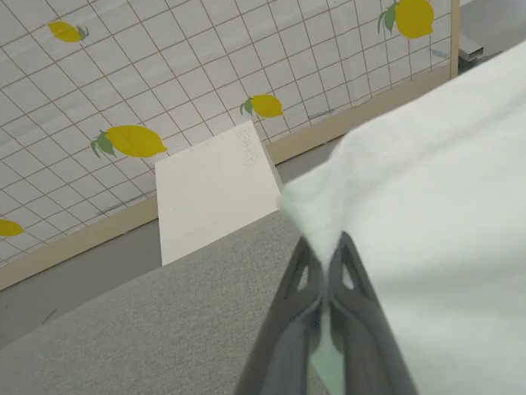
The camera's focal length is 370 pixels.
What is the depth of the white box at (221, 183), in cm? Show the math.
Real span ≈ 22.9 cm
Opposite edges: (158, 214), (270, 160)
Span in the image = √((270 - 158)² + (214 - 160)²) = 124 px
Depth = focal length × real span / span in the image = 370 × 22.9 / 124 = 68.3 cm
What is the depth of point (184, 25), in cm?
60.8
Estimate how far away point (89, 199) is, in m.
0.784
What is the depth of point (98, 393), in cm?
25.3
